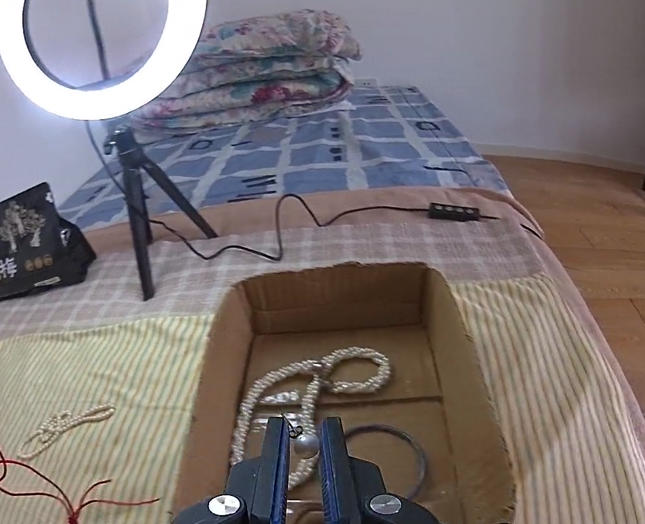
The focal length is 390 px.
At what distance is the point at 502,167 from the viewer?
1477mm

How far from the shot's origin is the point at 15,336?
39.5 centimetres

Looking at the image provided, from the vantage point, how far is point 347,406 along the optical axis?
275 millimetres

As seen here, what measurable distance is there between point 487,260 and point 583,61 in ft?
5.155

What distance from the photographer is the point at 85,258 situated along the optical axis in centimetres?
50.1

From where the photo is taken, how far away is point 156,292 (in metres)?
0.441

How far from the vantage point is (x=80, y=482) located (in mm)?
232

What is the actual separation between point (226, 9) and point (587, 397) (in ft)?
5.384

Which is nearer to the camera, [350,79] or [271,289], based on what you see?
[271,289]

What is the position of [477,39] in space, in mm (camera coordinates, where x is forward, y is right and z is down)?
(1319, 622, -925)

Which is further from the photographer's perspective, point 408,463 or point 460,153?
point 460,153

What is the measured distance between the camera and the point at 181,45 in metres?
0.319

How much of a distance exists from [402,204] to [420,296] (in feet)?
0.804

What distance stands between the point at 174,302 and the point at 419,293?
10.14 inches

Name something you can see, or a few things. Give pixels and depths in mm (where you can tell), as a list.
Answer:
- box (478,389): 216 mm
- pearl earring (307,446): 244 mm
- cord (13,472)
- dark bangle (414,452)
- pearl necklace (312,382)
- lit ring light (102,13)

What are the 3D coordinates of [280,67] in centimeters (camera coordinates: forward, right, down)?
(101.2, -10.9, -55.6)

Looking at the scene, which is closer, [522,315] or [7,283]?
[522,315]

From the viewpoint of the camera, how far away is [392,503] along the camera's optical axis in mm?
72
